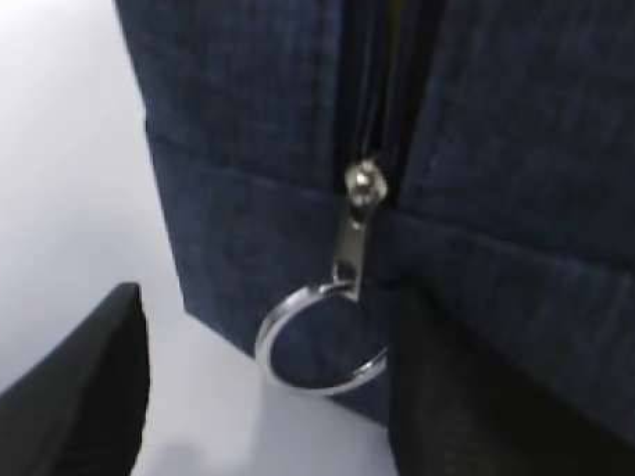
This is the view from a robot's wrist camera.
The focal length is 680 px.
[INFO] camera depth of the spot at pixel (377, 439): 0.173 meters.
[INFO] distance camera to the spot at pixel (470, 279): 0.112 meters.
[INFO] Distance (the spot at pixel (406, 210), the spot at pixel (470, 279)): 0.016 meters.
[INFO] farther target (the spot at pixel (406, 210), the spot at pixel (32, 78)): The spot at pixel (32, 78).
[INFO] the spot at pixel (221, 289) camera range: 0.156 meters.
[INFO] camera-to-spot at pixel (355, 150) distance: 0.105 meters.
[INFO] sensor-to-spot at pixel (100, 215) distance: 0.233 meters.
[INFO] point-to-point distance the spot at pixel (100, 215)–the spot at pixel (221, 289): 0.096 meters.
